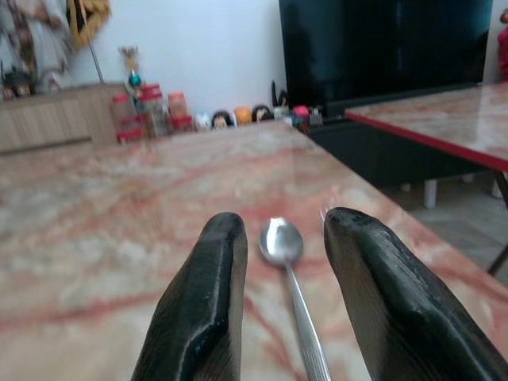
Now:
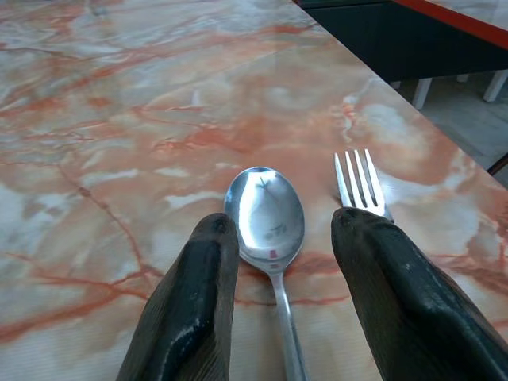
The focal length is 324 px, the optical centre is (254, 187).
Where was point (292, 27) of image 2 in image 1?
[299, 148]
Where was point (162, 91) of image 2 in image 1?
[215, 191]
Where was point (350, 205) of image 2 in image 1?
hidden
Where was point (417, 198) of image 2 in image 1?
hidden
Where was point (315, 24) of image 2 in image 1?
[315, 145]
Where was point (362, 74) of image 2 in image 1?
[344, 173]
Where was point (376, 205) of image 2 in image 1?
hidden
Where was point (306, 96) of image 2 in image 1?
[307, 187]
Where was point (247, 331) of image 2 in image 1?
[273, 288]
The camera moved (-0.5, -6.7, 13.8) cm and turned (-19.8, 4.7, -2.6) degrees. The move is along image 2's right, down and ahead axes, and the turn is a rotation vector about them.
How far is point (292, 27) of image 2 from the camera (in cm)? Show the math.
In image 1: (299, 148)
Lens distortion: small
Corrected for the turn = (299, 148) rotated by (19.8, -4.7, 2.6) degrees = (280, 27)
Parallax in x = 280 − 292 = -12 px
Pixels from centre = 280 − 254 = 26 px
Depth = (focal length × move right − pixels from centre × move ahead) ÷ parallax = (324 × (-0.5) − 26 × 13.8) ÷ (-12) = (-162 − 358.8) ÷ (-12) = -520.8 ÷ (-12) = 43.4 cm
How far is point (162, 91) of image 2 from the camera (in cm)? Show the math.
In image 1: (215, 191)
Lens distortion: small
Corrected for the turn = (215, 191) rotated by (19.8, -4.7, 2.6) degrees = (187, 71)
Parallax in x = 187 − 162 = 25 px
Pixels from centre = 187 − 254 = -67 px
Depth = (focal length × move right − pixels from centre × move ahead) ÷ parallax = (324 × (-0.5) − (-67) × 13.8) ÷ 25 = (-162 − (-924.6)) ÷ 25 = 762.6 ÷ 25 = 30.5 cm
